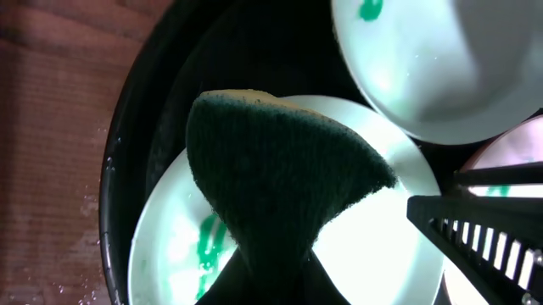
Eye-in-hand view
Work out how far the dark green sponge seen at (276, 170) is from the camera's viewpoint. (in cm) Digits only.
6.5
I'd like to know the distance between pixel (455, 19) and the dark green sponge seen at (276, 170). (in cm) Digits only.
18.1
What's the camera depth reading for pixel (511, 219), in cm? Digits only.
10.4
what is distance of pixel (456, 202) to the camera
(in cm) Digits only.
12.6
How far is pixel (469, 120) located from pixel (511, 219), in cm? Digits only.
10.0
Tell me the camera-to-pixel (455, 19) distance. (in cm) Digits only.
17.3
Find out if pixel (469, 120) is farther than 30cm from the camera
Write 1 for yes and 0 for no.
0
